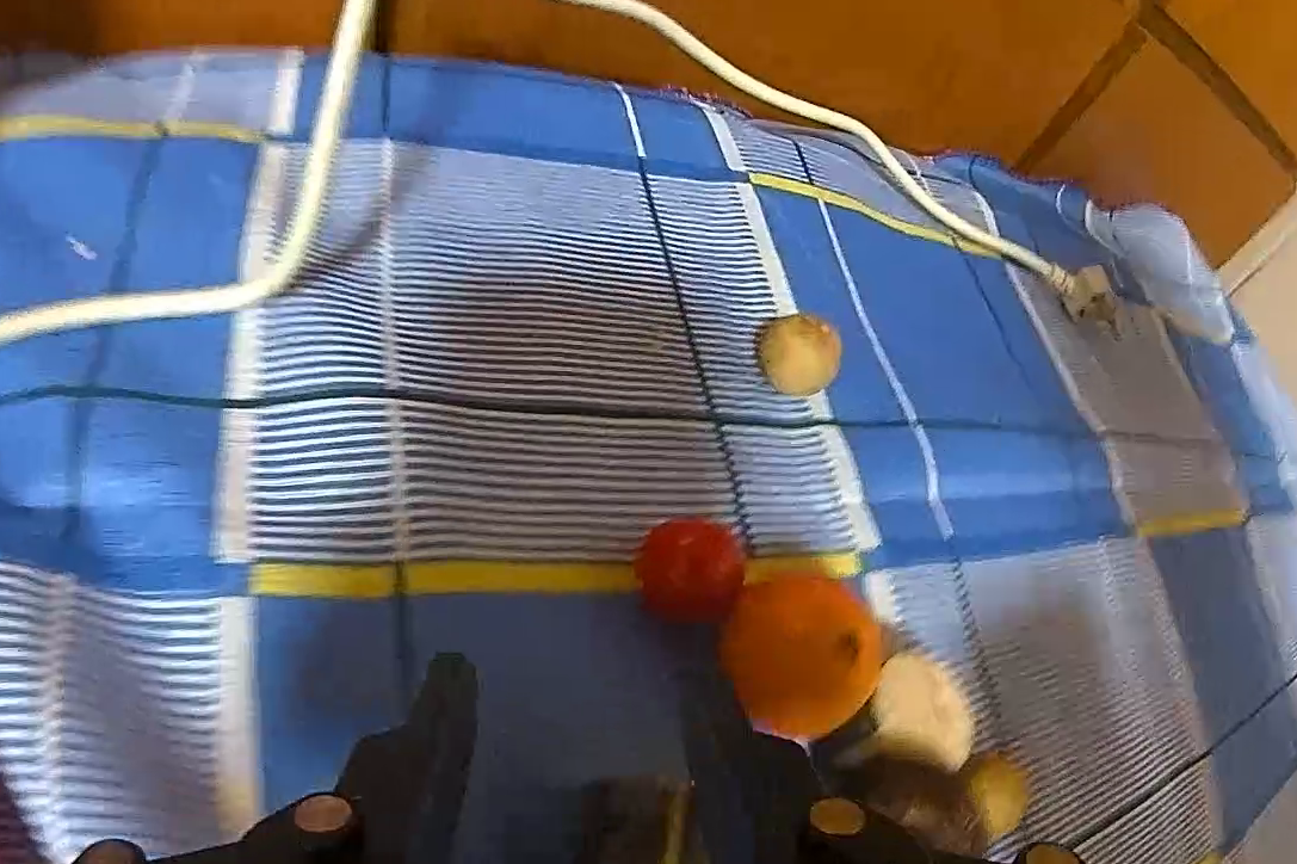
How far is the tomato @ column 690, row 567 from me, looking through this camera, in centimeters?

16.2cm.

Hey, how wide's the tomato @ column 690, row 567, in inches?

1.0in.

